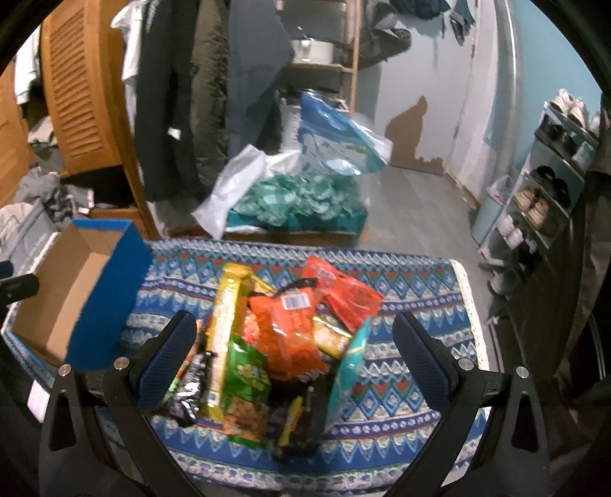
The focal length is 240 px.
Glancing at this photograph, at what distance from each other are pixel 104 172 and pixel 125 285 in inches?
37.73

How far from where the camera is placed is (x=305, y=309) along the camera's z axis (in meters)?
0.293

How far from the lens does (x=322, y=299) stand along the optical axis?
1.201 ft

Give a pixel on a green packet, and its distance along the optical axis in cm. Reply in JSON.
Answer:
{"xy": [246, 378], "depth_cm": 24.3}

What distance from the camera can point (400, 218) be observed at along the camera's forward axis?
1.153m

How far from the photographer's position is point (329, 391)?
0.682ft

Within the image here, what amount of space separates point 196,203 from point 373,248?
76.9 cm

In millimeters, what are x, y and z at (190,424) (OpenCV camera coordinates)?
(-120, 201, 193)

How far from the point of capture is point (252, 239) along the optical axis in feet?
1.926

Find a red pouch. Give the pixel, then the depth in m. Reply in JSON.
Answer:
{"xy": [343, 294], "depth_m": 0.357}

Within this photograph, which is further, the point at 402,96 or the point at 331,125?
the point at 402,96

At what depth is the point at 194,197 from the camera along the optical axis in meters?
0.654

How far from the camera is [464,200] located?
1342 mm

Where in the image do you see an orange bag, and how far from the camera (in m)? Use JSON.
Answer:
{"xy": [290, 332], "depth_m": 0.273}

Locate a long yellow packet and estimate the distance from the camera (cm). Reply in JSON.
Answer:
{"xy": [225, 325], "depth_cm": 28.2}

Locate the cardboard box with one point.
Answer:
[76, 283]

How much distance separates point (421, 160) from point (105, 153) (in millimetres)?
1934

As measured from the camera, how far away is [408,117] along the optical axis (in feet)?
4.289

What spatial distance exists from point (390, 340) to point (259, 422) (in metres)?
0.243

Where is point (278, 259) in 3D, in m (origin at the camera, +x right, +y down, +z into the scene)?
(-0.032, 0.021, 0.431)

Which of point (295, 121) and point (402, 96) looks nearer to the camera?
point (295, 121)
